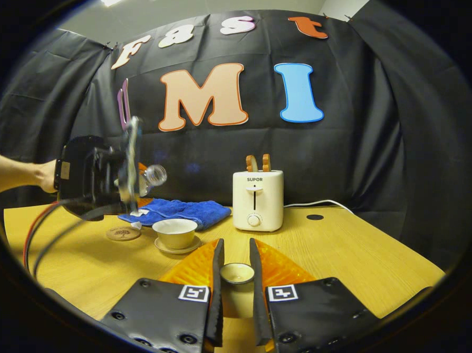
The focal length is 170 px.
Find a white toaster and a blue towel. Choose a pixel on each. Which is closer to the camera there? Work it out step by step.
White toaster: at (258, 185), depth ≈ 39.7 cm
Blue towel: at (206, 212), depth ≈ 46.3 cm
Depths: 39.7 < 46.3
Answer: white toaster
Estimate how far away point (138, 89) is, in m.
0.679
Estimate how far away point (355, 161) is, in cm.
54.0
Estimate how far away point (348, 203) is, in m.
0.564
